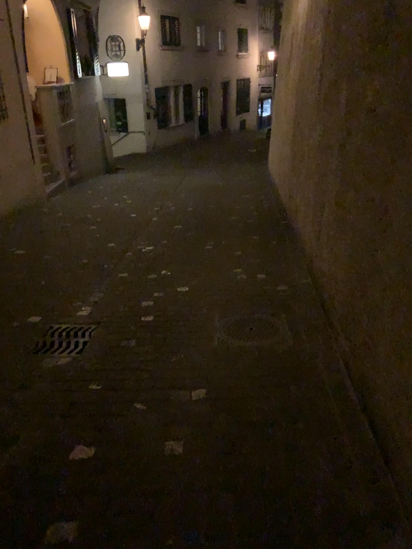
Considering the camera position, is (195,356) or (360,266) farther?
(195,356)

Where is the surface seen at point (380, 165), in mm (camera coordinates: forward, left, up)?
(2072, -793, 469)

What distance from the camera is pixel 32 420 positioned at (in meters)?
2.30

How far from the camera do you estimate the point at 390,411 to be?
1.86m

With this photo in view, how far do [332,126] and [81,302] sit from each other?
242 cm

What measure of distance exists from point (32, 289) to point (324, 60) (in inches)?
126

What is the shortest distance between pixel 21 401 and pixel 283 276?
2531 millimetres

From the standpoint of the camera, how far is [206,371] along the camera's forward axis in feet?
8.85

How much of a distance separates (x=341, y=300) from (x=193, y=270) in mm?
2011

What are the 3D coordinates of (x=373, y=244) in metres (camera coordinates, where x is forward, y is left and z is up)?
(2.11, -0.78, 0.11)

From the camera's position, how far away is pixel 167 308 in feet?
12.0

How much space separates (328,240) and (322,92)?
1391 millimetres

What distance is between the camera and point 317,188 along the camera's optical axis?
3.90 meters

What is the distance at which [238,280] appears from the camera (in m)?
4.18

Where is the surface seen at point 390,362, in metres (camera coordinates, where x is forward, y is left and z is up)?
(1.89, -0.77, -0.39)

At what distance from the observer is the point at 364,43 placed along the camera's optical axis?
8.02 feet

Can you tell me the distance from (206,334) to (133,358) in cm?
56

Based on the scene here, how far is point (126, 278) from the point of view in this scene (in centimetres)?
437

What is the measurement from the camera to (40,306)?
378cm
